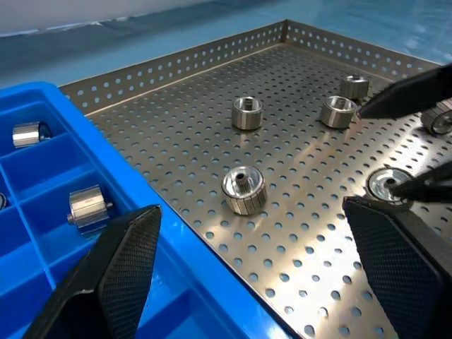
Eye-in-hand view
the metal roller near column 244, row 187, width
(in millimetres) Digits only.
32
